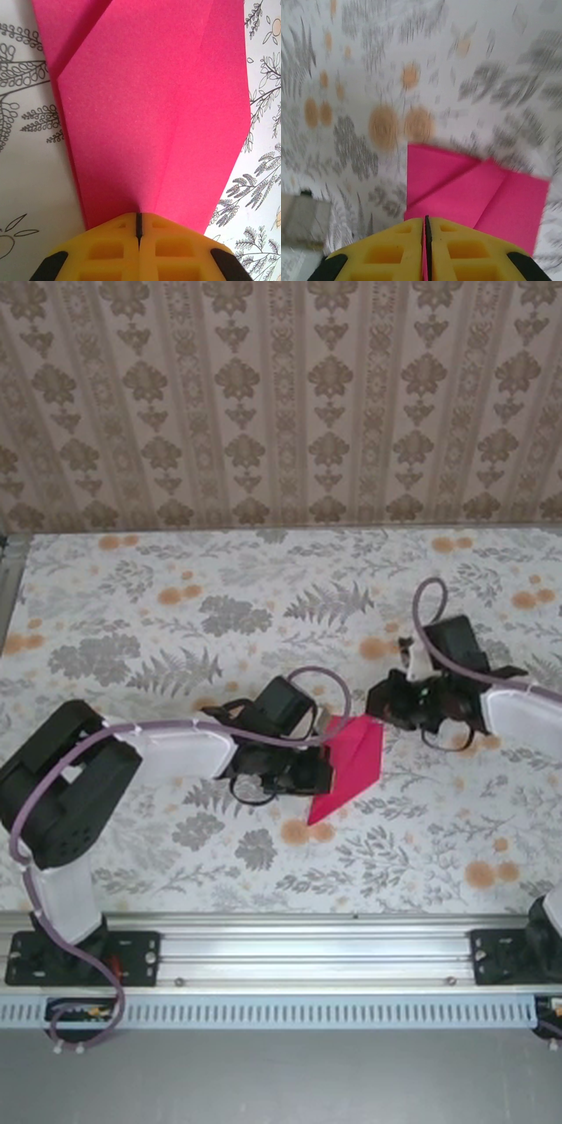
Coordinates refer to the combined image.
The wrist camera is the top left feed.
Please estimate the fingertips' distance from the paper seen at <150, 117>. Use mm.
44 millimetres
